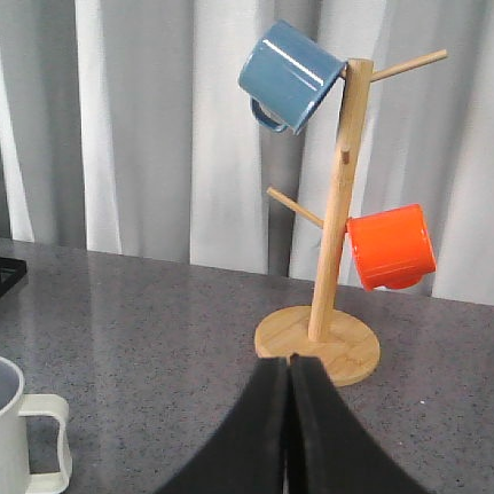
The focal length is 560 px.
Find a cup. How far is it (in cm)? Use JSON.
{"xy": [288, 75], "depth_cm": 44.8}
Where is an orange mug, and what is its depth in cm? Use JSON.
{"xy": [390, 241], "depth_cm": 50.1}
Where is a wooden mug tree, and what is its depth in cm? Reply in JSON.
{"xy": [316, 329], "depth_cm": 57.4}
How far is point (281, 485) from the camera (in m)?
0.081
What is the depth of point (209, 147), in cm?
66.4
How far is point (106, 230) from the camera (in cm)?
72.3
